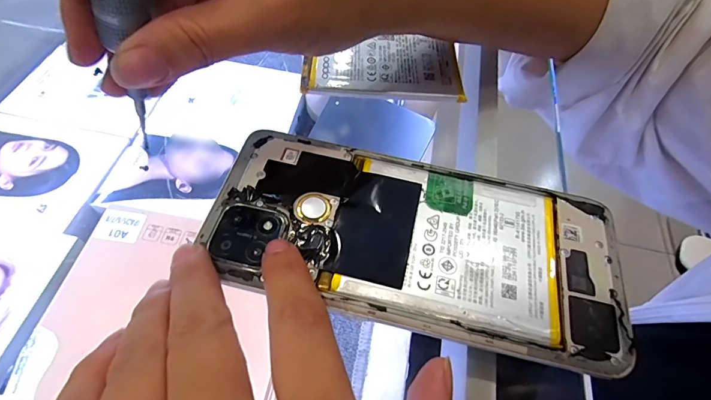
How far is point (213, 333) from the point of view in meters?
0.099

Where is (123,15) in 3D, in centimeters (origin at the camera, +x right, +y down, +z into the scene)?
(-7.2, -5.7, 11.8)

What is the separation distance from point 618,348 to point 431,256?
2.77 inches

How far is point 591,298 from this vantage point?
0.142 m

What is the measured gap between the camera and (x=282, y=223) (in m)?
0.151

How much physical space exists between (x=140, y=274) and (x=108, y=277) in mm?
27

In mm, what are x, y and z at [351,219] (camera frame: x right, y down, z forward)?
(-1, 8, 155)

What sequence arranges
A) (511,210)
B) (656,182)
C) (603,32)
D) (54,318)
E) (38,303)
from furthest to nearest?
(38,303) > (54,318) > (656,182) > (603,32) > (511,210)

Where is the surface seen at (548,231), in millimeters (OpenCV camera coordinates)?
(79, 13, 157)

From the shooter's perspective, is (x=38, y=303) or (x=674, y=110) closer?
(x=674, y=110)

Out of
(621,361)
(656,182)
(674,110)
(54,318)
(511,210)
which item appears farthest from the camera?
(54,318)

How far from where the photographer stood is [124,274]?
13.59 inches

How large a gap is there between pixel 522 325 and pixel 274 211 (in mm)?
102

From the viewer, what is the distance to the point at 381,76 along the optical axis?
0.208 metres

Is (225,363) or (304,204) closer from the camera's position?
(225,363)

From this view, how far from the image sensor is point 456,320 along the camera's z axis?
0.446ft

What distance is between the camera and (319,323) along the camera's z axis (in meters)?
0.106

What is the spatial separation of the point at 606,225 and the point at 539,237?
0.031m

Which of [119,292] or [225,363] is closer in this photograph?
[225,363]

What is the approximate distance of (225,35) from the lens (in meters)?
0.124

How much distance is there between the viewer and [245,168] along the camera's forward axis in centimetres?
16.6

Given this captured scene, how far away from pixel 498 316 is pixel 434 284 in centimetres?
2.5
